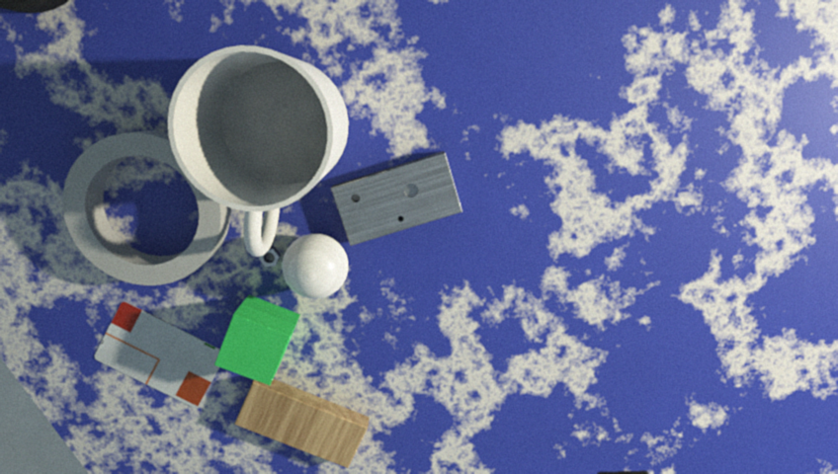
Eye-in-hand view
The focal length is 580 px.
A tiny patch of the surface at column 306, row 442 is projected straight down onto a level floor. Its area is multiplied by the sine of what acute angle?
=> 90°.
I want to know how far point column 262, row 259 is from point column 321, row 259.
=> 0.060 meters.
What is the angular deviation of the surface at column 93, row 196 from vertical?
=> 0°.
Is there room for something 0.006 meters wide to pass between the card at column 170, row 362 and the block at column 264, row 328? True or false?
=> True.
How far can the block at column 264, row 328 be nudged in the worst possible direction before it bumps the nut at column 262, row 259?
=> 0.027 meters.
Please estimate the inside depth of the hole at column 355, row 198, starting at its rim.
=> 0.008 meters.
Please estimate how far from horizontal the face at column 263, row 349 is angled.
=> 0°.
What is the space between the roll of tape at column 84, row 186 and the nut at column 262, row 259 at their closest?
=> 0.029 meters.
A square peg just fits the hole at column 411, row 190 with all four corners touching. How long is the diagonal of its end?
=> 0.010 meters.
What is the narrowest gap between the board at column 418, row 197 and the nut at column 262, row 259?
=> 0.053 meters.
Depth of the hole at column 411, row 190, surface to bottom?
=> 0.003 meters.
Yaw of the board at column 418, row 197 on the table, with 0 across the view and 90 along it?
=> 17°.
